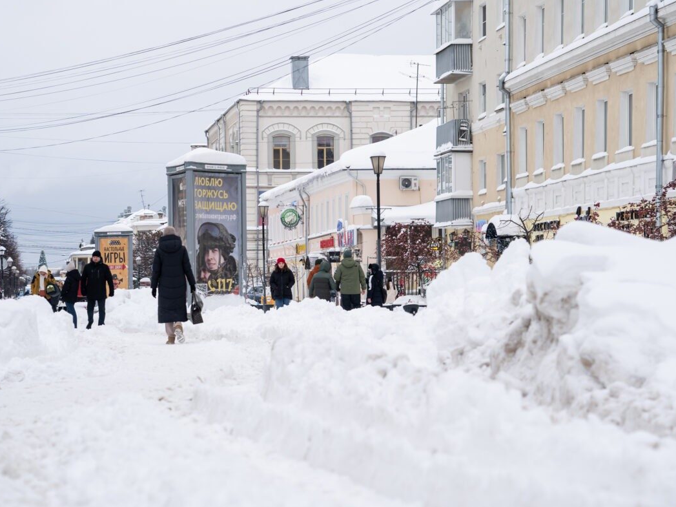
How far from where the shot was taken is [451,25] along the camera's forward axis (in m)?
41.5

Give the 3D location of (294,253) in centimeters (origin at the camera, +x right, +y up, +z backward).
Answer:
(-275, 0, -7184)

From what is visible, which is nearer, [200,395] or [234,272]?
[200,395]

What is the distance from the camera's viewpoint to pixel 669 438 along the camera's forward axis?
481 centimetres

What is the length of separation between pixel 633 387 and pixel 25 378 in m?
8.00

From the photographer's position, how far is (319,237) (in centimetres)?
6443

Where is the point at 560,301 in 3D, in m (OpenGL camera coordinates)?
(1.21, -0.26, -6.25)

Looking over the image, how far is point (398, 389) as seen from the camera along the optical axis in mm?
6523

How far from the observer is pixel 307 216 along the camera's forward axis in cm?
6723

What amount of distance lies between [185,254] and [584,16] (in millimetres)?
16898

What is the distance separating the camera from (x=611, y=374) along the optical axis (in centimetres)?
539

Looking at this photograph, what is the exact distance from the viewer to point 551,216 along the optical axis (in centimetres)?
3230

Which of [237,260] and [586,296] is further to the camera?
[237,260]

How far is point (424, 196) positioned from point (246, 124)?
25.2m

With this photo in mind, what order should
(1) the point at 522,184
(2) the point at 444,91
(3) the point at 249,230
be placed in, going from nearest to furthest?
(1) the point at 522,184 → (2) the point at 444,91 → (3) the point at 249,230

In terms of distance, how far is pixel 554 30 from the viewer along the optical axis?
32.7 meters

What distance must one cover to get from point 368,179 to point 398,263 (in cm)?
1515

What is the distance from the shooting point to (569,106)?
3169 cm

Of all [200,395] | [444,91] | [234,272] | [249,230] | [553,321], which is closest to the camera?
[553,321]

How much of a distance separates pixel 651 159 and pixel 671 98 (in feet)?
4.87

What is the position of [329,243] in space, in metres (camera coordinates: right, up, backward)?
(-0.45, 0.52, -61.25)

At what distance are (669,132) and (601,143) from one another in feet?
14.3

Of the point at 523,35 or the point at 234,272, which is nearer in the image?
the point at 234,272
